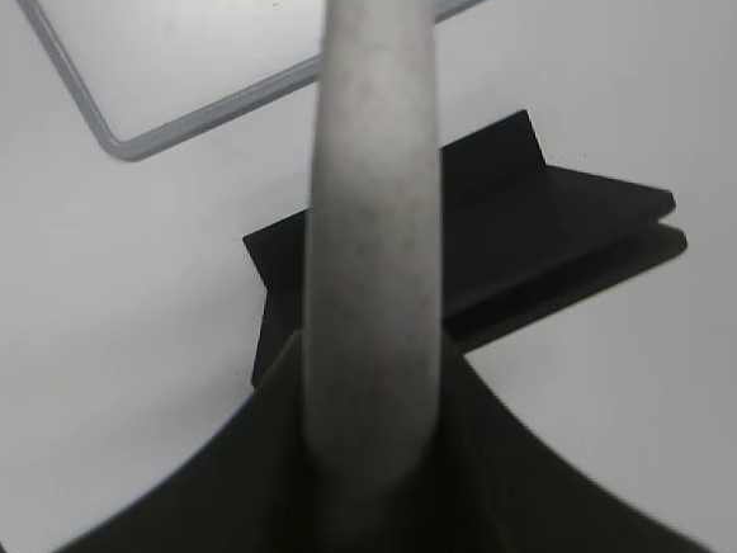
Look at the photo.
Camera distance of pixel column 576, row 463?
36.9 centimeters.
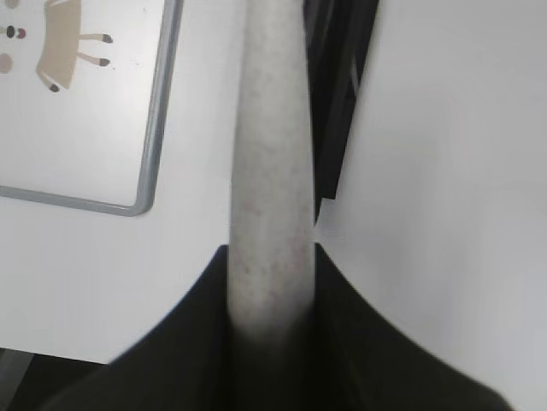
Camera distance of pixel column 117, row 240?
31.9 centimeters.
